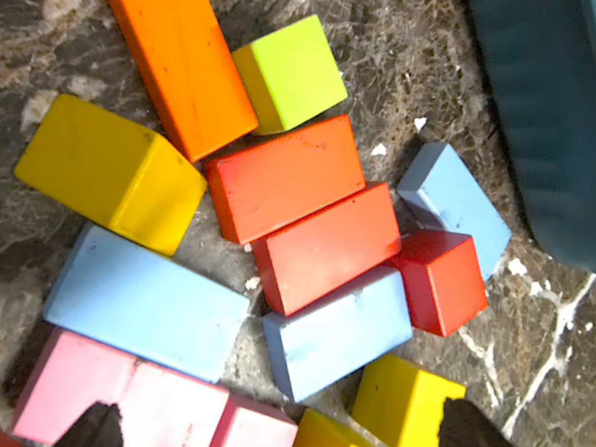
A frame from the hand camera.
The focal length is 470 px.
Q: The lime-green cube @ (287, 62) is the goal: which vertical direction on screen gets the blue cube @ (439, 190) there?
A: up
Q: Horizontally in the image, is the lime-green cube @ (287, 62) on the left or the right of the blue cube @ (439, 190)?
A: left
Q: Is the width of the lime-green cube @ (287, 62) greater than 8 cm? Reply YES or NO.
A: NO
